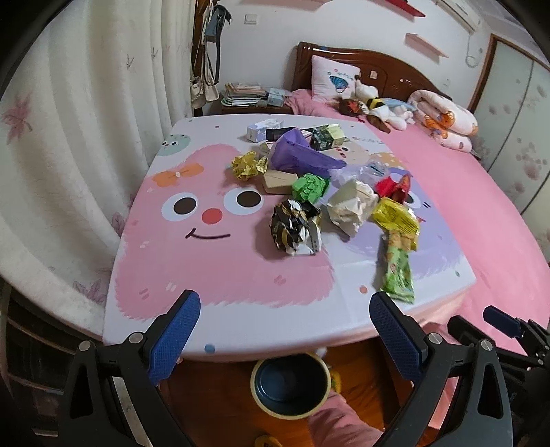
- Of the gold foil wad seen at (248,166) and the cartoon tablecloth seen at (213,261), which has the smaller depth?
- The cartoon tablecloth
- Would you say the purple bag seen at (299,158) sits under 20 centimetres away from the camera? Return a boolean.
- False
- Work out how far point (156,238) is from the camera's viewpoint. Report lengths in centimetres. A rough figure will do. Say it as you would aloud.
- Twenty-nine centimetres
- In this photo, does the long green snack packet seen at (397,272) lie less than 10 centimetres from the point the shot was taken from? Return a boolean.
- False
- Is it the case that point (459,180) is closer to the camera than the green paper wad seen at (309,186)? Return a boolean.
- False
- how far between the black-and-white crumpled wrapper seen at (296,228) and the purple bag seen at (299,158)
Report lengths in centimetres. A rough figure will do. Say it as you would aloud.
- Sixteen centimetres
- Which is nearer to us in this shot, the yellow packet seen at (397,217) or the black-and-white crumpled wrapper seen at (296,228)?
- The black-and-white crumpled wrapper
